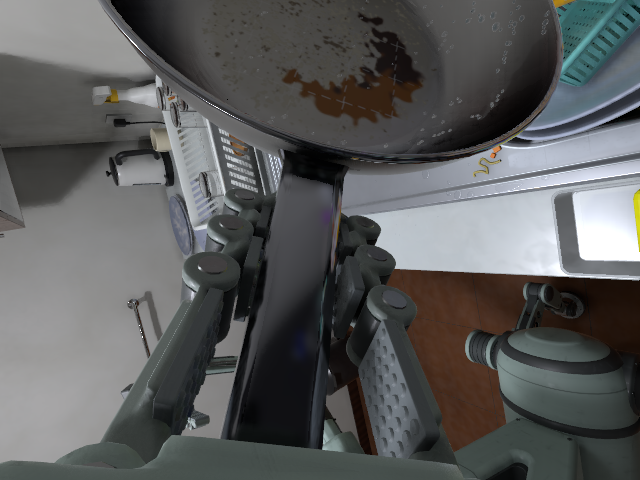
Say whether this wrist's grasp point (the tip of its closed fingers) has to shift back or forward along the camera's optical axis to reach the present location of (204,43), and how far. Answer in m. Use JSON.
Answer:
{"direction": "forward", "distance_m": 0.064}

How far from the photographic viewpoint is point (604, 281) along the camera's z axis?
1.06 m

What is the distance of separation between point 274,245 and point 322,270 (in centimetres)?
1.9

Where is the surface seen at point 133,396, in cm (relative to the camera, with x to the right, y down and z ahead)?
(-3.5, 2.9, 6.3)

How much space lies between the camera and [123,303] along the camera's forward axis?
154.8 cm

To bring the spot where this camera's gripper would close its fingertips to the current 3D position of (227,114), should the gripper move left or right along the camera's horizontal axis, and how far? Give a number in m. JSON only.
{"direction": "left", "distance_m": 0.027}

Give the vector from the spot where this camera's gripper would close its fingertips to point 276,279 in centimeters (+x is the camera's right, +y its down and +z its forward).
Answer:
(-0.5, 2.0, -3.6)

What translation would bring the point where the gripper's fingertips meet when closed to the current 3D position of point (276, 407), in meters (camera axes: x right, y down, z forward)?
(-0.003, 0.054, -0.053)

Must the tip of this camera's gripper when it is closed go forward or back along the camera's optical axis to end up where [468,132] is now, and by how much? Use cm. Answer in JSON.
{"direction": "forward", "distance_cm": 6.3}

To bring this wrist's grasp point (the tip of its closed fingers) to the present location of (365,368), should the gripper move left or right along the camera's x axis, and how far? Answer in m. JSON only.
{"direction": "right", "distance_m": 0.022}

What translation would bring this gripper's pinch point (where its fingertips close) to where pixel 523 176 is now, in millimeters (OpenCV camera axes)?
(222, -60, 206)

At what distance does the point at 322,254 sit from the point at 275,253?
0.055 feet

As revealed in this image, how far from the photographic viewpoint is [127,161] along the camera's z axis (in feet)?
4.53

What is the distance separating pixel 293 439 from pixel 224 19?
24.6 centimetres

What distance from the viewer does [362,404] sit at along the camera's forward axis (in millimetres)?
2310

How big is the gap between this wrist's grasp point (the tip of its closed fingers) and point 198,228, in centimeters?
88.6

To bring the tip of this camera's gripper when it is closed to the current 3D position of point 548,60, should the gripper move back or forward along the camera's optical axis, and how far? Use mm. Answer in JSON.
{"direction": "forward", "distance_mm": 54}

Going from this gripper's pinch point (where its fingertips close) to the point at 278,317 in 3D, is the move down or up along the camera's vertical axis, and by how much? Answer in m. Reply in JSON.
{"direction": "down", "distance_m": 0.031}

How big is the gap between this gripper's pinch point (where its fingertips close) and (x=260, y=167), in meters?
0.68

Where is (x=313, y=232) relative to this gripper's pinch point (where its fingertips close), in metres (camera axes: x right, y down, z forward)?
(0.007, 0.004, -0.024)
